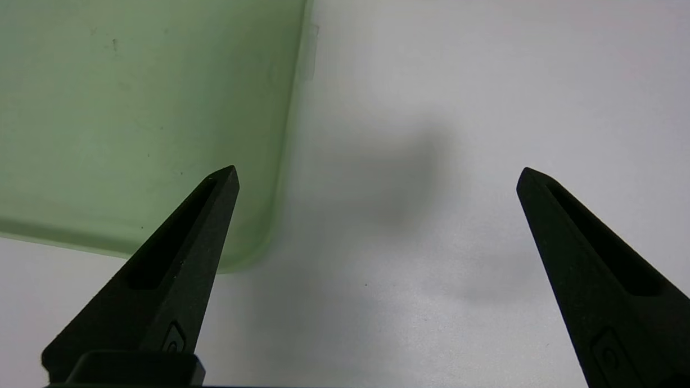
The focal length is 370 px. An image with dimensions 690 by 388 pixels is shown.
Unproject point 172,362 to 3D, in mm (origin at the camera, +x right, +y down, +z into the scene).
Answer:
(-29, 28, 61)

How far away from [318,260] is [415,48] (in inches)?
5.17

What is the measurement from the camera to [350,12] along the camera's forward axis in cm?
21.0

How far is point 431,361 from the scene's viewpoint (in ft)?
0.654

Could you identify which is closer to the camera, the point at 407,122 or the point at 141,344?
the point at 141,344

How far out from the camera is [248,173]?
0.673 feet

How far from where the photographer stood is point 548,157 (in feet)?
0.665

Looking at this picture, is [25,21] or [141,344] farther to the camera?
[25,21]

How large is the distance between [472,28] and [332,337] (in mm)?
191

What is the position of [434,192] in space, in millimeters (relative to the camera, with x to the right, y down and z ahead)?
(50, -1, 203)

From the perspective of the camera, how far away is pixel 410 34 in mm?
208

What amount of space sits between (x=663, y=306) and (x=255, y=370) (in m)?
0.188

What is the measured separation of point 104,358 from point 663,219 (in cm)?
25.7

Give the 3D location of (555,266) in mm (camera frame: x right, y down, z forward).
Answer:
(60, 21, 103)

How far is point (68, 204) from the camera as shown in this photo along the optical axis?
0.207 m

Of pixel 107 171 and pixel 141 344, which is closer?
pixel 141 344

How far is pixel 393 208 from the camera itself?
0.204m

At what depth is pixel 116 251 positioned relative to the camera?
8.07 inches

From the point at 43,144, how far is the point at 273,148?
13.3 cm

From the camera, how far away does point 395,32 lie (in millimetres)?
209

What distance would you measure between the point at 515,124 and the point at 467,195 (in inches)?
1.91
